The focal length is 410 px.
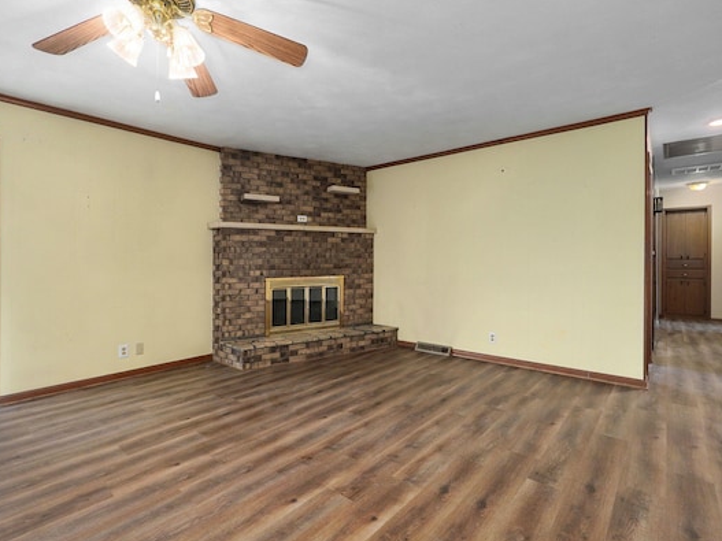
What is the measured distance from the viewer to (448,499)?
199cm

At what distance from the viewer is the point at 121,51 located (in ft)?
6.62

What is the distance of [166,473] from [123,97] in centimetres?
289

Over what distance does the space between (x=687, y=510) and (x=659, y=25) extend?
2548mm

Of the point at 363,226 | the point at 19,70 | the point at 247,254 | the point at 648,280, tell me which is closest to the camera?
the point at 19,70

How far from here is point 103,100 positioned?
3.39m

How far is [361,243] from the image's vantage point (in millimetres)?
5805

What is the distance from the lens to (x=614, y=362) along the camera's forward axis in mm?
3816

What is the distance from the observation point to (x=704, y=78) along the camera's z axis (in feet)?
9.70

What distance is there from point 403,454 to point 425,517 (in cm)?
61

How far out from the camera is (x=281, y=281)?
5.10 m

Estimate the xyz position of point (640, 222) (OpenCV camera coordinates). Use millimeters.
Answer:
(2545, -437, 3674)

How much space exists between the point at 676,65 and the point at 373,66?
206 centimetres

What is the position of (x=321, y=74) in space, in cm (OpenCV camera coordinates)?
(-28, -141, 292)

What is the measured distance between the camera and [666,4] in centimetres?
211

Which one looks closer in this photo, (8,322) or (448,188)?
(8,322)

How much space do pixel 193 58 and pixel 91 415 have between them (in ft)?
8.75

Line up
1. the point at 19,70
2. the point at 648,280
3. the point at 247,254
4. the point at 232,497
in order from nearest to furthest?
the point at 232,497 < the point at 19,70 < the point at 648,280 < the point at 247,254

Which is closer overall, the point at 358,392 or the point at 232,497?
the point at 232,497

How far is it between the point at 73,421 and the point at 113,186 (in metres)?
2.17

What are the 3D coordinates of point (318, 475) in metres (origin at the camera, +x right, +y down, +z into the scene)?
(-0.23, 1.12, 2.21)

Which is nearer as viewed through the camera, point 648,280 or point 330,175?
point 648,280

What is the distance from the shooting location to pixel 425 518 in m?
1.84
